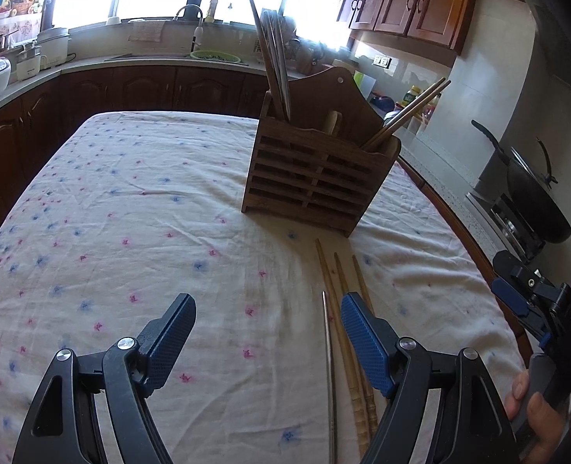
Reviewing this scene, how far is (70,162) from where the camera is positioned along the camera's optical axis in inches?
9.49

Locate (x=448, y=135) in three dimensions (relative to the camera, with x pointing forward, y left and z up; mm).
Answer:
(735, -654, 378)

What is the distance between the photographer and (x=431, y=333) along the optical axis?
0.226m

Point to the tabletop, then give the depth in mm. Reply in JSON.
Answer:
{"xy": [121, 210], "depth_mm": 218}

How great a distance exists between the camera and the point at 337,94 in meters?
0.241

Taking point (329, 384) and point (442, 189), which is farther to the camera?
point (442, 189)

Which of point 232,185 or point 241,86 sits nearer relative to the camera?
point 232,185

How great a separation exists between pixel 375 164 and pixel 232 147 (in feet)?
0.815

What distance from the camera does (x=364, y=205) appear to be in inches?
10.65

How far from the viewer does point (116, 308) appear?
0.148m

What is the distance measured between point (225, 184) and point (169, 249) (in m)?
0.129

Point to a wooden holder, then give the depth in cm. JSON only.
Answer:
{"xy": [312, 179], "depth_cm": 25.1}

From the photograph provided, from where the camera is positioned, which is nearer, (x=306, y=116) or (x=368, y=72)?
(x=306, y=116)

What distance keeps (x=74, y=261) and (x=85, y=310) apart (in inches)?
2.13

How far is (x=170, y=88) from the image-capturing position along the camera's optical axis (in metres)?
0.966

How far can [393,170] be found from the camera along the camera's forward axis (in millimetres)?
563

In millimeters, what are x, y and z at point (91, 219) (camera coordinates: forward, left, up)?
(194, 205, 14)

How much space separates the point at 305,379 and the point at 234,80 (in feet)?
4.202

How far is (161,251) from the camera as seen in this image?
201 mm
